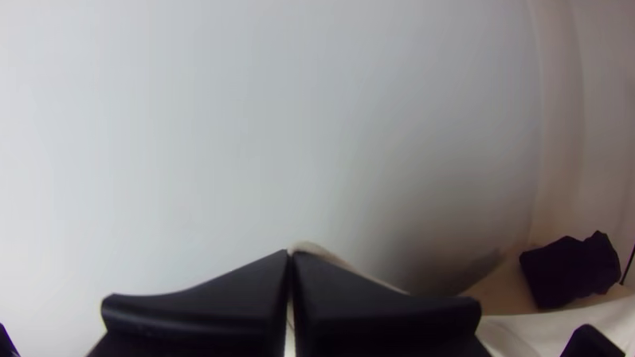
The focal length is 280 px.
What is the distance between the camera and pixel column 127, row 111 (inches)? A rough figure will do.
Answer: 12 inches
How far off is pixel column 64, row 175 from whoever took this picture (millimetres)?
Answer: 272 millimetres
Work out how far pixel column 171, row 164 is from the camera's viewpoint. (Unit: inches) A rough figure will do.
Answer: 13 inches
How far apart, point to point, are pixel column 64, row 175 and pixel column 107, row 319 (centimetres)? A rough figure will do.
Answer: 40 centimetres
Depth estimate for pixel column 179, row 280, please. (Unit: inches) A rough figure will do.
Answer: 14 inches
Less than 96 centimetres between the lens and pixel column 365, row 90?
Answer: Yep
